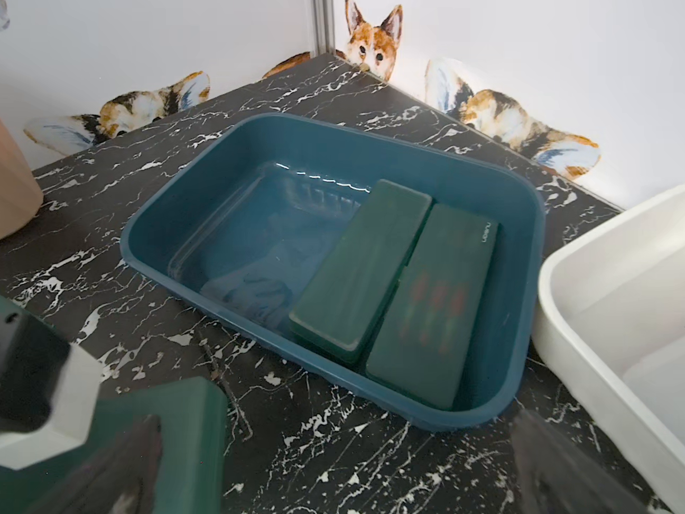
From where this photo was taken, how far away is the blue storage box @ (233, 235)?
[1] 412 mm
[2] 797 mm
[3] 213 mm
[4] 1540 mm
[1]
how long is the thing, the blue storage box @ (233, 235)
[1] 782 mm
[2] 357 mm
[2]
